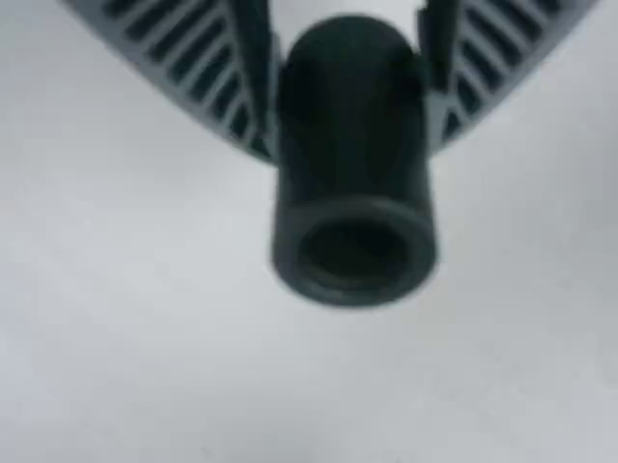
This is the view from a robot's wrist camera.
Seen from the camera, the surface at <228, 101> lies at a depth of 2.5 inches.
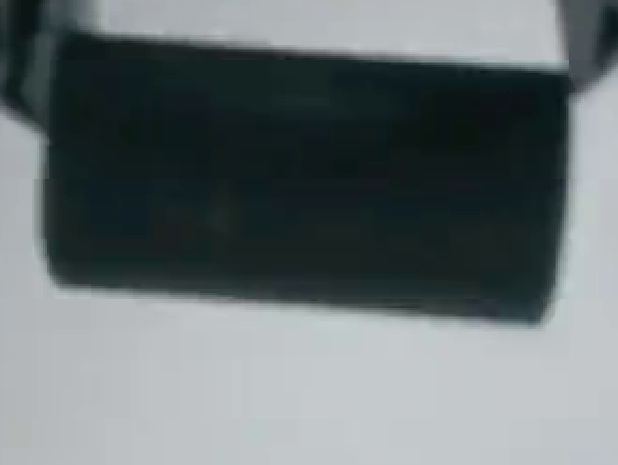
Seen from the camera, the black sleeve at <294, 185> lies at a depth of 3.9 inches.
